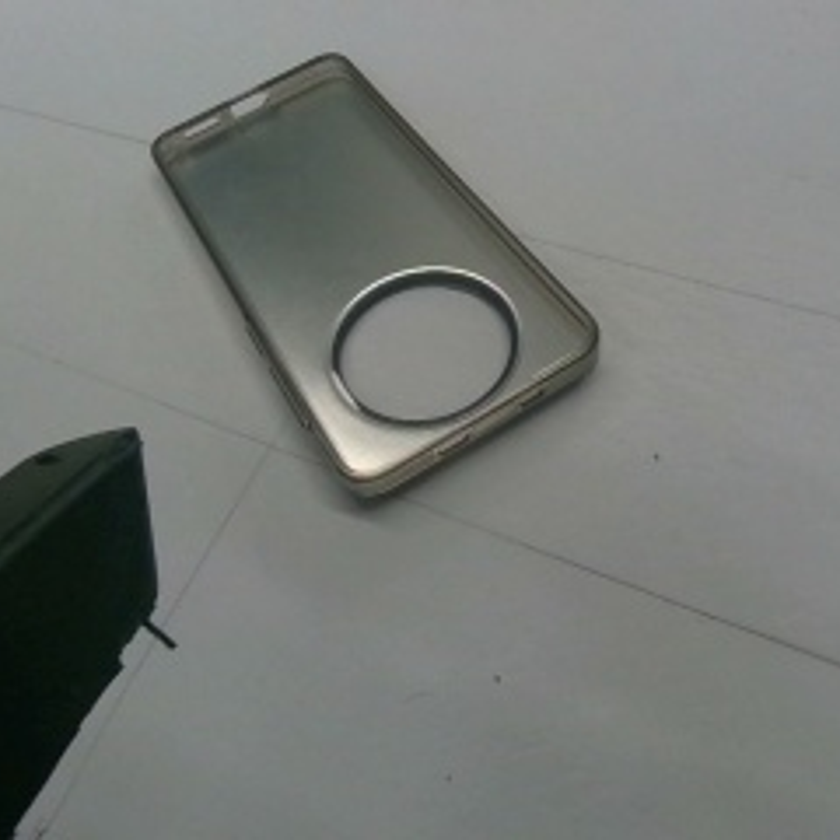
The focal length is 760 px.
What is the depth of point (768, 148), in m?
0.24
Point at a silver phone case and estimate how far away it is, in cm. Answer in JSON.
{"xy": [337, 218], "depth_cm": 25.4}
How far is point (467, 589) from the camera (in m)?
0.19
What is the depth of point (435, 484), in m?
0.20
